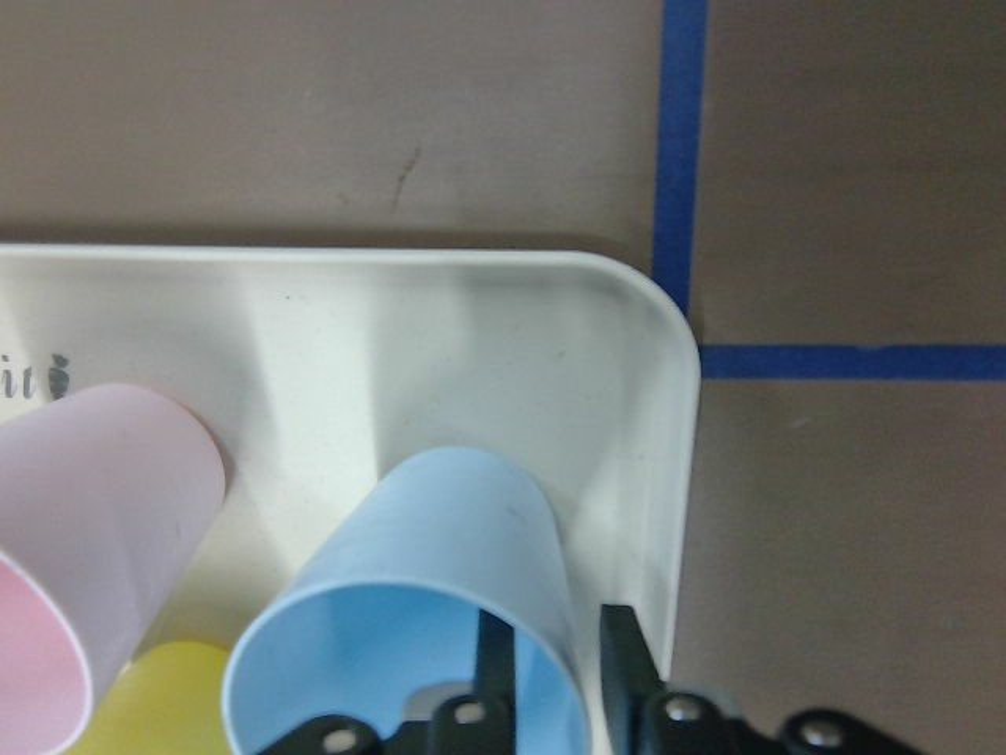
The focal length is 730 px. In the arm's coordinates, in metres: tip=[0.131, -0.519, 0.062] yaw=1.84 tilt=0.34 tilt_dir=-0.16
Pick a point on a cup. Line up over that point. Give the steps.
Cup: pixel (110, 471)
Spot straight below the gripper: (568, 586)
Gap right in the picture ≈ -0.114 m
Gap up in the picture ≈ 0.024 m
Picture right, in the arm's axes = (cos(yaw), sin(yaw)) = (cos(1.84), sin(1.84)) = (-0.266, 0.964)
Picture up, in the arm's axes = (-sin(yaw), cos(yaw)) = (-0.964, -0.266)
Move = gap right × picture right + gap up × picture up = -0.114 × (-0.266, 0.964) + 0.024 × (-0.964, -0.266) = (0.007, -0.116) m
Goal = tip + move = (0.131, -0.519) + (0.007, -0.116) = (0.138, -0.635) m
Distance to move = √(0.007² + (-0.116)²) = 0.116 m
Lined up before moving (within 0.02 m)? 0.116 ≥ 0.02, so no
